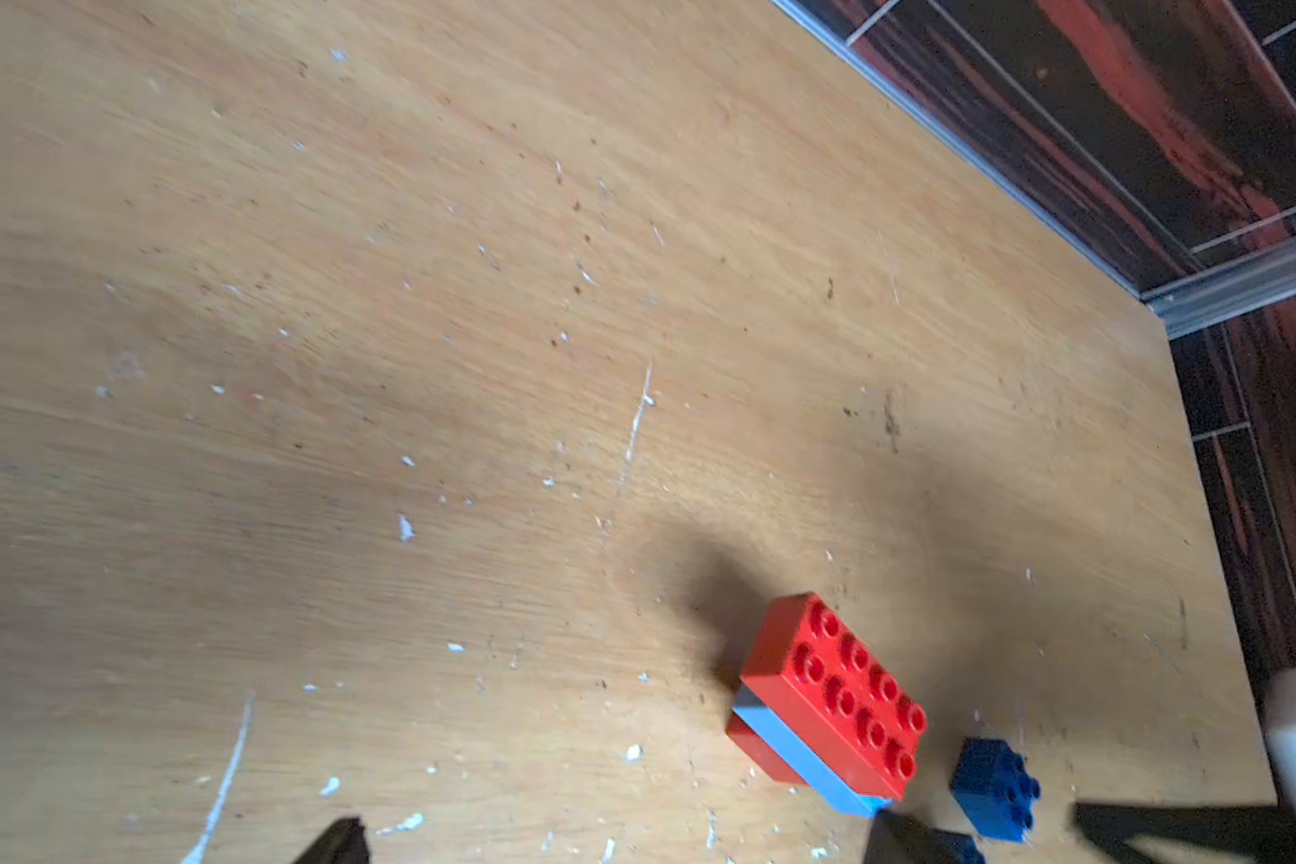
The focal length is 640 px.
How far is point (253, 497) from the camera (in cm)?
18.2
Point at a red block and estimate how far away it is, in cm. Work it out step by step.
Position in the image: (818, 678)
Edges: (764, 623), (914, 773)
Apparent span = sqrt((914 - 764)^2 + (773 - 623)^2) = 212 px
Real span: about 6.9 cm
Depth = focal length * real span / apparent span = 640 * 6.9 / 212 = 20.8 cm
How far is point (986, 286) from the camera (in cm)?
47.9
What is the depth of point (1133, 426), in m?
0.572
